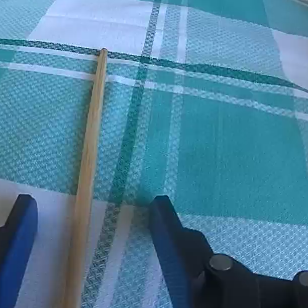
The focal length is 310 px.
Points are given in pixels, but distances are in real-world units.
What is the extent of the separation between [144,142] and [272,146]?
7.0 cm

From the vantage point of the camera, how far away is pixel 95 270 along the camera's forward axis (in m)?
0.112

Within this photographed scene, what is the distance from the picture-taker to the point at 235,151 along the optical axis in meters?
0.153

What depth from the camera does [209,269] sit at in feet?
0.264

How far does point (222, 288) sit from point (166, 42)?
16.3cm

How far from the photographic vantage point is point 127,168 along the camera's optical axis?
0.456ft

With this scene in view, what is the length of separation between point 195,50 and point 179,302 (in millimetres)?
160

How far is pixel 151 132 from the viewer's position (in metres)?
0.152

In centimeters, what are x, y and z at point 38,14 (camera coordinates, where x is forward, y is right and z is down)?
(19.7, -8.2, -10.2)

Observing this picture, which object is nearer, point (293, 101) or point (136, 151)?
point (136, 151)

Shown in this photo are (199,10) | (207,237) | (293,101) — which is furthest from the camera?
(199,10)

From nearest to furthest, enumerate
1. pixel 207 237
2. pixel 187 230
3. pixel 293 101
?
1. pixel 187 230
2. pixel 207 237
3. pixel 293 101

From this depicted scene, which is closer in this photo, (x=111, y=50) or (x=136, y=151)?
(x=136, y=151)

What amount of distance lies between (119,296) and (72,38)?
155 mm

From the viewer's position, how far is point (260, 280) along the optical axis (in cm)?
8.3

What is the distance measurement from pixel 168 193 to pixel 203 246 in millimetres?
46

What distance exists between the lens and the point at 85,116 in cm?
15.2

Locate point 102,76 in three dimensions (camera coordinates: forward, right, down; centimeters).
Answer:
(16.7, -2.8, -4.3)

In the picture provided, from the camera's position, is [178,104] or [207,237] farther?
[178,104]

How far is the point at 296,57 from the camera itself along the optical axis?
0.692 ft

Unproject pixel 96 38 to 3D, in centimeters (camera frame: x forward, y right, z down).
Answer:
(18.9, -3.6, -7.5)

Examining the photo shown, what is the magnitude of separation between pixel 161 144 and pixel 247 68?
9.0 cm

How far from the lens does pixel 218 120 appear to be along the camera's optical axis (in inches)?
6.43
